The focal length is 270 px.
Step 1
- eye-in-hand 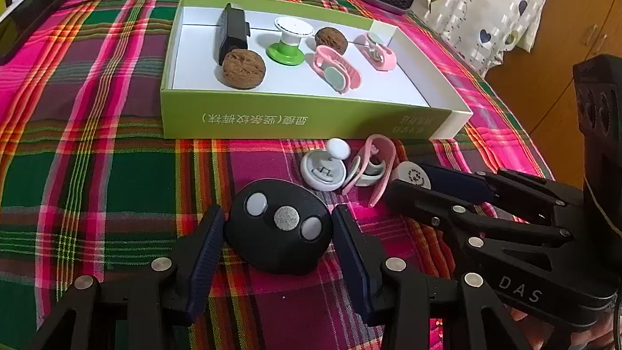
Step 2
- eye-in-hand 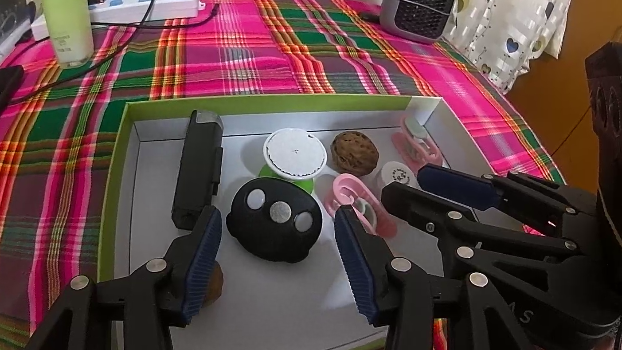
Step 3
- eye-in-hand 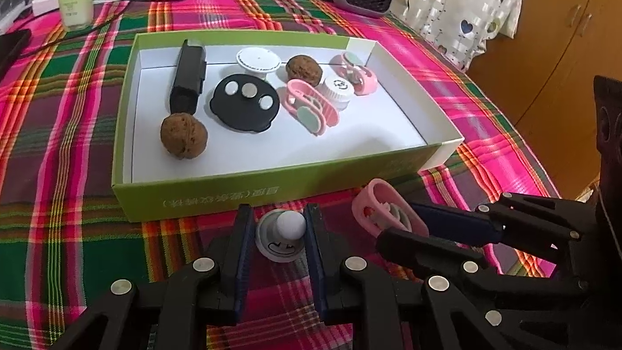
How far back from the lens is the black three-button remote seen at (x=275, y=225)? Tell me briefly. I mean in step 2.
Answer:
Looks like 0.126 m.
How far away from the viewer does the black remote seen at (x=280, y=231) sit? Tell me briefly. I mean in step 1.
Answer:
Roughly 0.107 m from the viewpoint.
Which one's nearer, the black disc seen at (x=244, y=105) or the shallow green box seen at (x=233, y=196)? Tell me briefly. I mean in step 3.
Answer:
The shallow green box, by the look of it.
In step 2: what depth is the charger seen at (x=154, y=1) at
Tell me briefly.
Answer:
I'd say 0.281 m.
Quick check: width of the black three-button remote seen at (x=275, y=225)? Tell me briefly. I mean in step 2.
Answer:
Around 0.047 m, I'd say.
